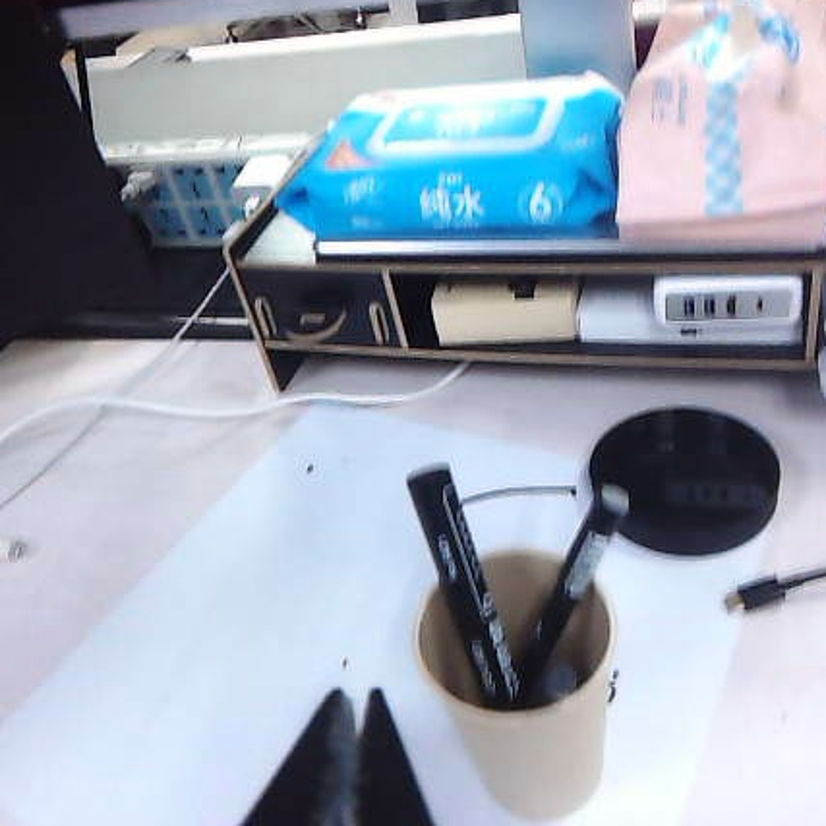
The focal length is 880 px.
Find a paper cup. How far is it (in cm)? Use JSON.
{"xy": [538, 757], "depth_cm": 31.9}
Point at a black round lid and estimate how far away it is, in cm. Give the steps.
Location: (697, 472)
Endpoints: (590, 481), (778, 481)
Size in pixels = 778 − 590 = 188 px
True size ≈ 9.8 cm
Depth = focal length × true size / size in pixels = 880 × 9.8 / 188 = 45.9 cm
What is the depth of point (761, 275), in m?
0.47
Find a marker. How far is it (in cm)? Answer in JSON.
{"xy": [612, 501], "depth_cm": 31.6}
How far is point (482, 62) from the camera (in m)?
0.67
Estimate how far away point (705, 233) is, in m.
0.45
